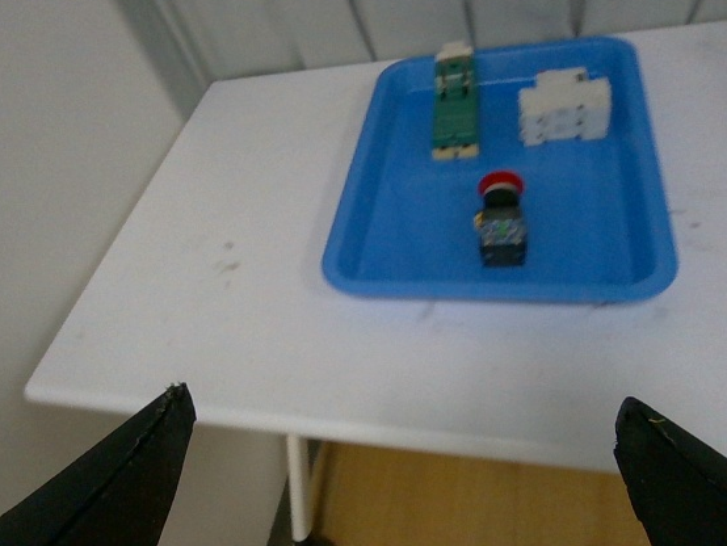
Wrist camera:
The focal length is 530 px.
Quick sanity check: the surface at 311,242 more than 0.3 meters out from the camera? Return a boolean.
true
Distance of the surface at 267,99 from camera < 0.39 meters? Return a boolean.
false
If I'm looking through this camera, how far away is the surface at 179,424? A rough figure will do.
about 0.09 meters
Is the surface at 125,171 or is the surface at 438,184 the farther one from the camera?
the surface at 125,171
